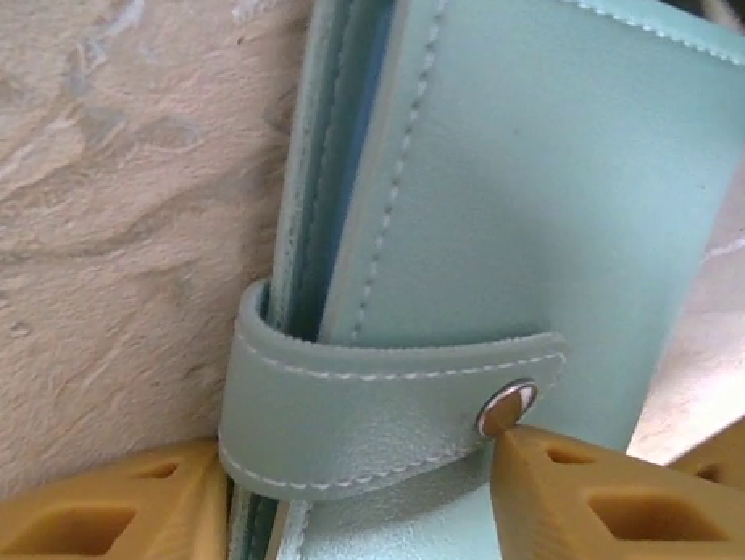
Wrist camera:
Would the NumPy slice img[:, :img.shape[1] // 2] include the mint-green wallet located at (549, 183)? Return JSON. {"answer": "no"}
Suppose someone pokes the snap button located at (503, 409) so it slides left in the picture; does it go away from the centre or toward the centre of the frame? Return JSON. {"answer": "toward the centre"}
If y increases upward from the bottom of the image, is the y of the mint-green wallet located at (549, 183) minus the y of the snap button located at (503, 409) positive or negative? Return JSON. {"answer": "positive"}
